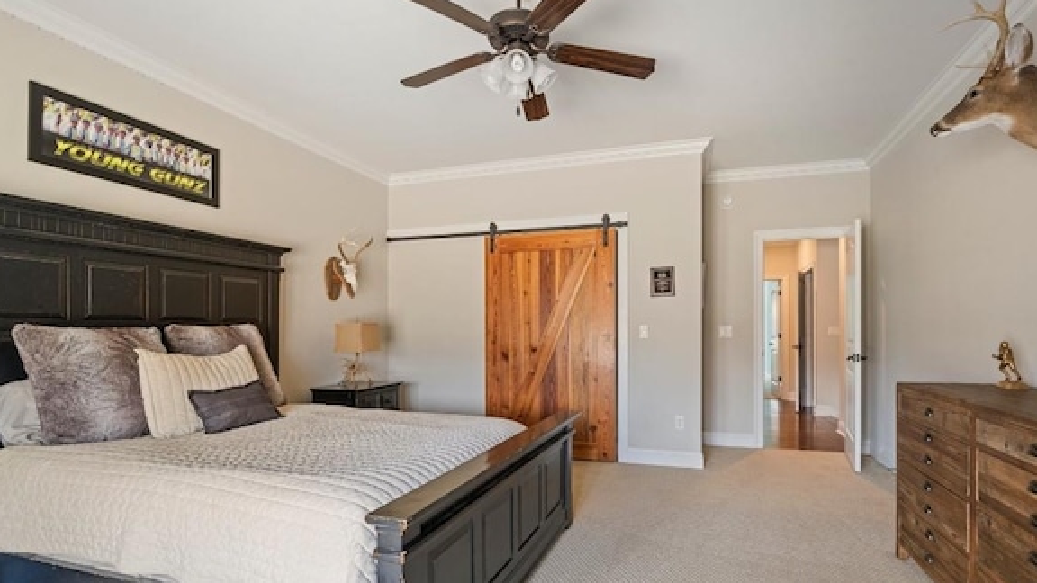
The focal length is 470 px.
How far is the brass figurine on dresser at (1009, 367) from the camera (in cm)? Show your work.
Endpoints: (1000, 341), (1019, 389)
Physical size ≈ 23.3 cm
Size in the image = √((1019 − 1000)² + (389 − 341)²) = 52 px
Distance = focal length × physical size ÷ size in the image = 470 × 23.3 ÷ 52 = 210.6 cm
